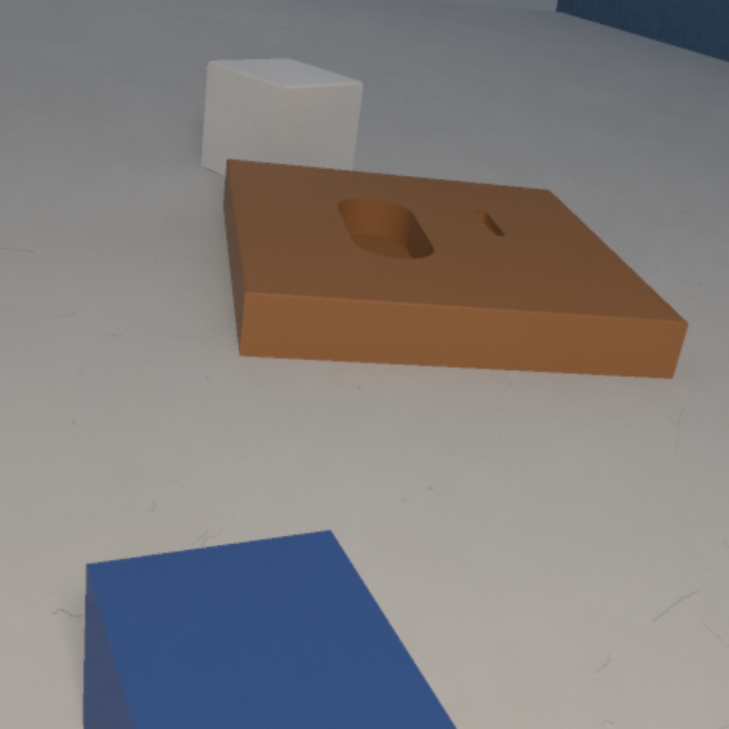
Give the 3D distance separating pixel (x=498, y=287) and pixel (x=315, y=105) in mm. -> 142
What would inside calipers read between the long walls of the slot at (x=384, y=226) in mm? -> 26
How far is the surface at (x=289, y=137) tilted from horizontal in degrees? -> 90
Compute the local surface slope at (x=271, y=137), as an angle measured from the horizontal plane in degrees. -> 89
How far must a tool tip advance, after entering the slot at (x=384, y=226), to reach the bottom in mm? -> 13
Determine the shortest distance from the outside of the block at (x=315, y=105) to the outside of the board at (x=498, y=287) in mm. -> 14
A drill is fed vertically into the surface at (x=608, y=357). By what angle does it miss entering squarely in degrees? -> 90
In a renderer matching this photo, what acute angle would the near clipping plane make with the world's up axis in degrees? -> 25
